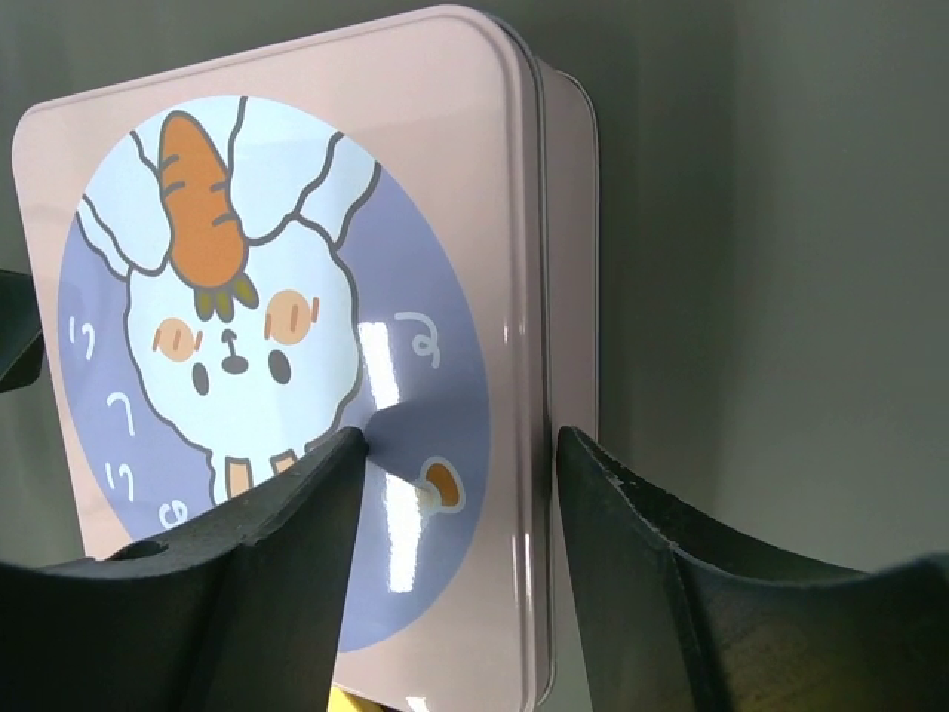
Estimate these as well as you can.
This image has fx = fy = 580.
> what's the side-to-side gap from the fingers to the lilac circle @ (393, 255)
left: 1.6 cm
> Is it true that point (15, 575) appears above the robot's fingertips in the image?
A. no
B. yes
A
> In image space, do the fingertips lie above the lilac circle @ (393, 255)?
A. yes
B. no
B
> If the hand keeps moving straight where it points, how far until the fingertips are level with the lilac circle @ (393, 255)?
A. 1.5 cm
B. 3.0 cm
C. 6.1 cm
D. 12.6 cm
B
